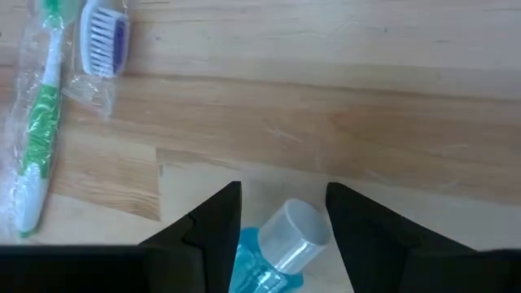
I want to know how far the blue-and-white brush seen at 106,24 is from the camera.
approximately 4.3 inches
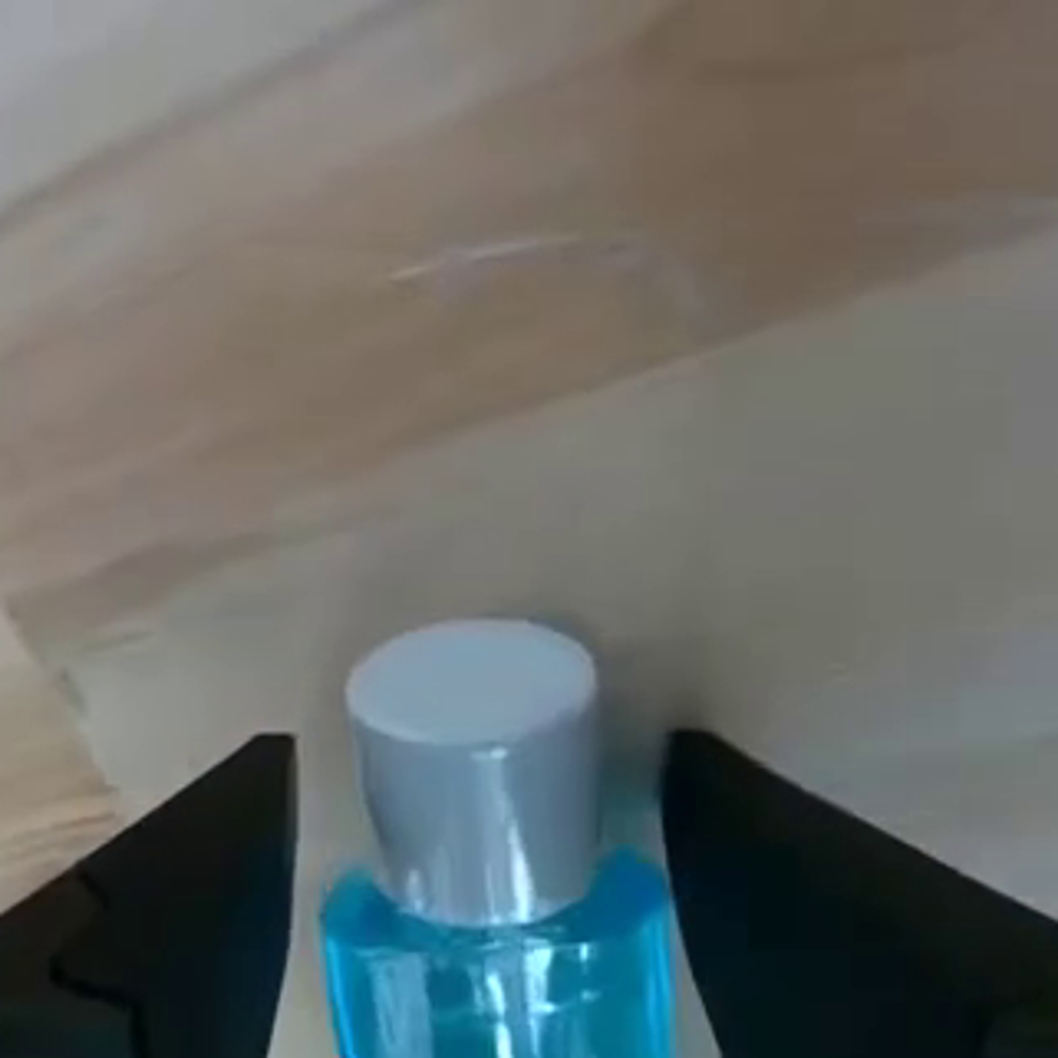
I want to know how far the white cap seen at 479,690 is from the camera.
approximately 3.7 inches
